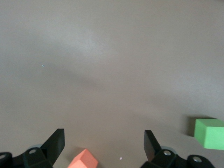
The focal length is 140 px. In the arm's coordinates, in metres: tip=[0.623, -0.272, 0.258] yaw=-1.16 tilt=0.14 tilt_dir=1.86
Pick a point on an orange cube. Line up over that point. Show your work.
Orange cube: at (83, 160)
Where the gripper would land: (121, 99)
Error right in the image ~ -0.117 m
Error up in the image ~ -0.185 m
Image right, in the arm's axes = (cos(yaw), sin(yaw)) = (cos(-1.16), sin(-1.16)) = (0.399, -0.917)
Image up, in the arm's axes = (-sin(yaw), cos(yaw)) = (0.917, 0.399)
Move = error right * image right + error up * image up = -0.117 * (0.399, -0.917) + (-0.185) * (0.917, 0.399) = (-0.216, 0.033) m
Target = tip + move = (0.623, -0.272) + (-0.216, 0.033) = (0.407, -0.239) m
Length of the move = sqrt((-0.216)**2 + 0.033**2) = 0.219 m
Lined up before moving (within 0.02 m)? 0.219 >= 0.02, so no
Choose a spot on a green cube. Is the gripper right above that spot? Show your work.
Green cube: at (209, 133)
Where the gripper would land: (121, 99)
Error right in the image ~ 0.227 m
Error up in the image ~ -0.075 m
Image right, in the arm's axes = (cos(yaw), sin(yaw)) = (cos(-1.16), sin(-1.16)) = (0.399, -0.917)
Image up, in the arm's axes = (-sin(yaw), cos(yaw)) = (0.917, 0.399)
Move = error right * image right + error up * image up = 0.227 * (0.399, -0.917) + (-0.075) * (0.917, 0.399) = (0.022, -0.238) m
Target = tip + move = (0.623, -0.272) + (0.022, -0.238) = (0.645, -0.510) m
Length of the move = sqrt(0.022**2 + (-0.238)**2) = 0.239 m
Lined up (within 0.02 m)? 0.239 >= 0.02, so no
